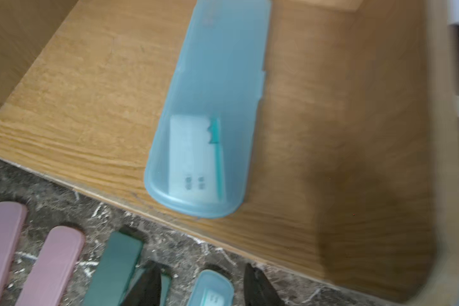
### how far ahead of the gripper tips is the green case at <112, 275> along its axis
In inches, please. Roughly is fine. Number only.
8

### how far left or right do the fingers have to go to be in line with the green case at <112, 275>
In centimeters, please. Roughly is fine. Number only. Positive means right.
-17

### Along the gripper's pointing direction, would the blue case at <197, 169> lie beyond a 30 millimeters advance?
Yep

